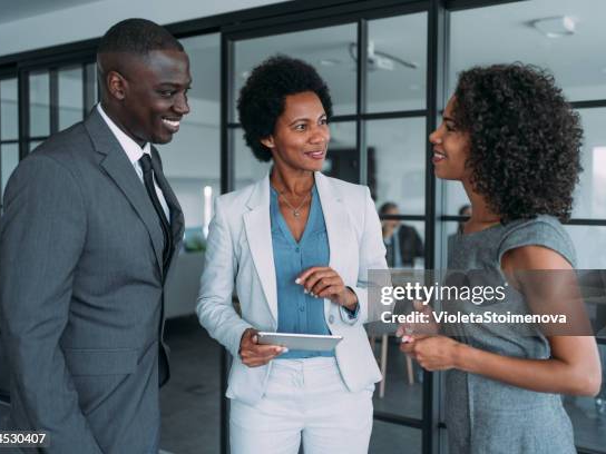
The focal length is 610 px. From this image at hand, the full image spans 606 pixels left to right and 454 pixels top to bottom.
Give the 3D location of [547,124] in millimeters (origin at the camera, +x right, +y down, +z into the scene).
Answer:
(442, -186, 1100)

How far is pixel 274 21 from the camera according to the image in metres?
2.65

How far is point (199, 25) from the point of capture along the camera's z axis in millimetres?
2919

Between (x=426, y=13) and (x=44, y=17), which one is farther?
(x=44, y=17)

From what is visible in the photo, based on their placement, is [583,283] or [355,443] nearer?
[355,443]

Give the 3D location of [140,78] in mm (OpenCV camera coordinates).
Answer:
(-340, -312, 1282)

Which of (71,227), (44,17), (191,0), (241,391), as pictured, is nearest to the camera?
(71,227)

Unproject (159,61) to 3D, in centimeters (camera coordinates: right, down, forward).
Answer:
(-30, -35, 128)

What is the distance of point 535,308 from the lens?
1.06 metres

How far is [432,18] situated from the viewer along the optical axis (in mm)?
2284

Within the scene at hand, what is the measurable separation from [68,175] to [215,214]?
674mm

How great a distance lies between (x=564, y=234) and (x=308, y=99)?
956mm

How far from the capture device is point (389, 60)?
4176 millimetres

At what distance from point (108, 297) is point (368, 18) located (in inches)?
66.9

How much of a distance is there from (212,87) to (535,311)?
6.64 metres

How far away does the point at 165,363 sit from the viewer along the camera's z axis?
151cm

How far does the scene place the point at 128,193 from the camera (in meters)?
1.28

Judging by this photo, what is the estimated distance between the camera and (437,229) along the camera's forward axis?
2.36m

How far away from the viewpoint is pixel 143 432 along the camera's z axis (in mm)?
1394

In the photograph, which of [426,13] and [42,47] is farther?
[42,47]

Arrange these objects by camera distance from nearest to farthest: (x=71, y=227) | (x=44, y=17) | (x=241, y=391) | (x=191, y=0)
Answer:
(x=71, y=227) < (x=241, y=391) < (x=191, y=0) < (x=44, y=17)

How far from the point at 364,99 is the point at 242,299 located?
3.81 feet

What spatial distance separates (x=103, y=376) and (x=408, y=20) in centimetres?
185
